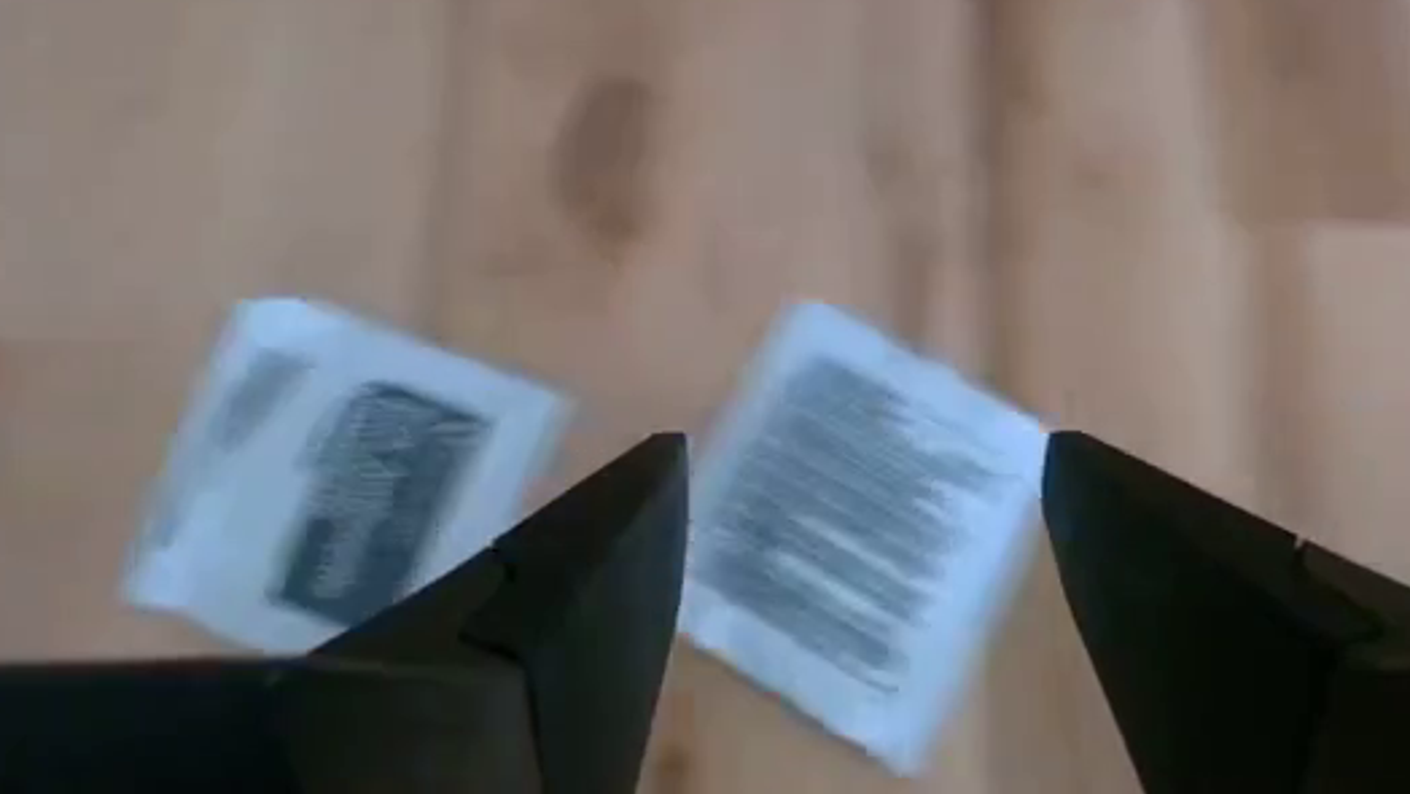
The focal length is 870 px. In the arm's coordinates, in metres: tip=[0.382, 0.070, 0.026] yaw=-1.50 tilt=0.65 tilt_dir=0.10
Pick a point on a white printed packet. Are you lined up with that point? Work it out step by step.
White printed packet: at (867, 466)
Where the gripper would land, going straight down: (868, 487)
Offset right in the picture ≈ -0.001 m
Offset up in the picture ≈ 0.003 m
Picture right, in the arm's axes = (cos(yaw), sin(yaw)) = (cos(-1.50), sin(-1.50)) = (0.071, -0.997)
Picture up, in the arm's axes = (-sin(yaw), cos(yaw)) = (0.997, 0.071)
Move = offset right × picture right + offset up × picture up = -0.001 × (0.071, -0.997) + 0.003 × (0.997, 0.071) = (0.003, 0.001) m
Goal = tip + move = (0.382, 0.070) + (0.003, 0.001) = (0.385, 0.071) m
Length of the move = √(0.003² + 0.001²) = 0.003 m
Lined up (within 0.02 m)? 0.003 < 0.02, so yes
